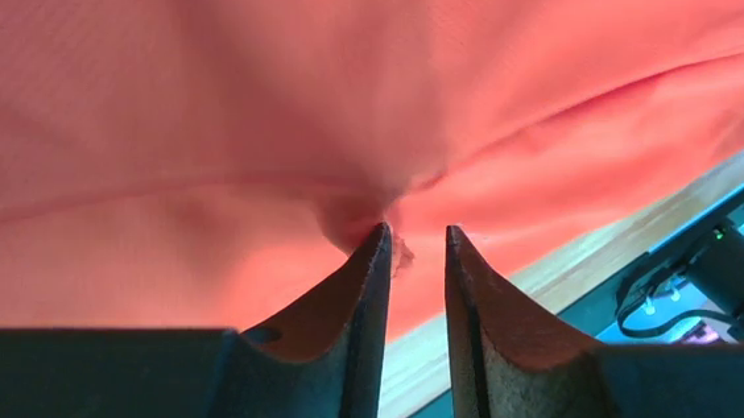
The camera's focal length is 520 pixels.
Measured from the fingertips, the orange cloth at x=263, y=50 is seven centimetres away.
